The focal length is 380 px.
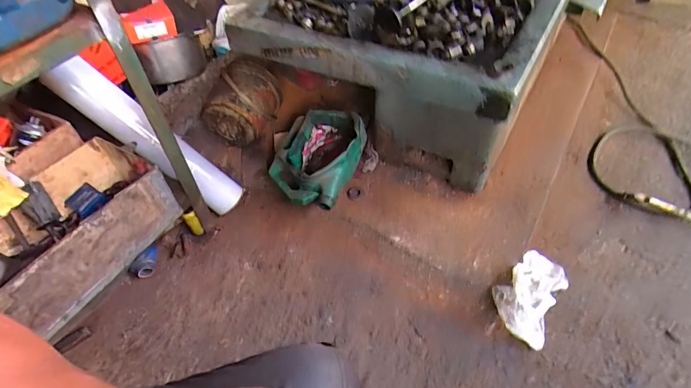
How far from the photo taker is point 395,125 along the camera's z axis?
3.437ft

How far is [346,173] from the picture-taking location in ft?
3.463

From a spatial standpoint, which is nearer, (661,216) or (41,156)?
(41,156)

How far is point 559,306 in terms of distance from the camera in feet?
2.979

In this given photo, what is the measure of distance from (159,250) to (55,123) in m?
0.388

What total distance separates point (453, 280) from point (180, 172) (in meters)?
0.699

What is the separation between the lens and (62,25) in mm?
574

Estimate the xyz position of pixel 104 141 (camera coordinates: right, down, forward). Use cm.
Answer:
(-52.8, -11.5, 84.2)

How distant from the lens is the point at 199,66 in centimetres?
109.6

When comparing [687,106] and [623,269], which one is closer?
[623,269]

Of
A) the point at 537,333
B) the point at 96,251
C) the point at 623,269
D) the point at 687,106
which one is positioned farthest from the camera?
the point at 687,106

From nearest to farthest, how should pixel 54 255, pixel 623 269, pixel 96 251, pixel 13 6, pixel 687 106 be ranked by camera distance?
1. pixel 13 6
2. pixel 54 255
3. pixel 96 251
4. pixel 623 269
5. pixel 687 106

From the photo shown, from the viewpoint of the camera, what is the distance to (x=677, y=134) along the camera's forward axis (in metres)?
1.281

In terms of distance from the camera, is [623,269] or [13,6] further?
[623,269]

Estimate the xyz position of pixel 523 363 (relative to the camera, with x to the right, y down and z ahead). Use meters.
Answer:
(0.380, 0.362, 0.822)

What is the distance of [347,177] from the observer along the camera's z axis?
42.17 inches

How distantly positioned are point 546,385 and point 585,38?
4.835ft

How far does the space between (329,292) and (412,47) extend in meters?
0.639

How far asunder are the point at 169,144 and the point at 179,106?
0.427 m

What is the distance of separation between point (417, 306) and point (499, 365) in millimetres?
207

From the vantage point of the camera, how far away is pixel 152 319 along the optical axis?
0.906 metres

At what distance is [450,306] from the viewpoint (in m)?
0.896

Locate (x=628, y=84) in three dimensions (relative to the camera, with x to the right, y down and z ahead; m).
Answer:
(1.089, -0.422, 1.480)
